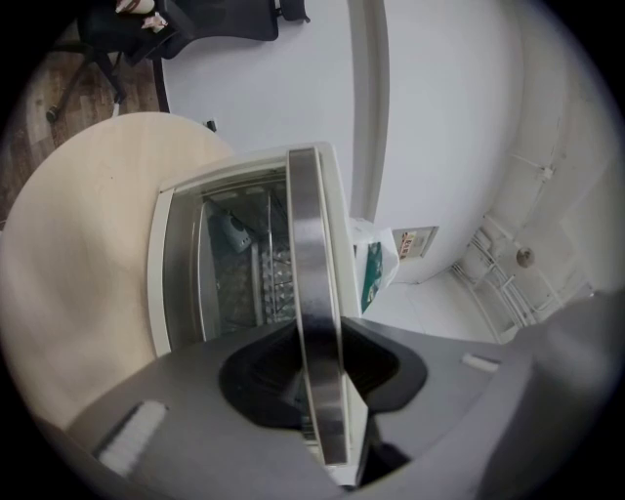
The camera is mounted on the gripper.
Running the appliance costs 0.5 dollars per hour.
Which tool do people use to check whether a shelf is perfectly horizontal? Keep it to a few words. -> A spirit level
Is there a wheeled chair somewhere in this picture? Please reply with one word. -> Yes
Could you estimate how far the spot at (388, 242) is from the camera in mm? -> About 229 mm
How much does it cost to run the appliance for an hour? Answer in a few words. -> 0.5 dollars
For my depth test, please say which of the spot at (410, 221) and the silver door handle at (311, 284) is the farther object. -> The spot at (410, 221)
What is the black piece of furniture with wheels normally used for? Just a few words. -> Sitting at a desk
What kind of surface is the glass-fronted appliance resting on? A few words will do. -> A round, light wooden table
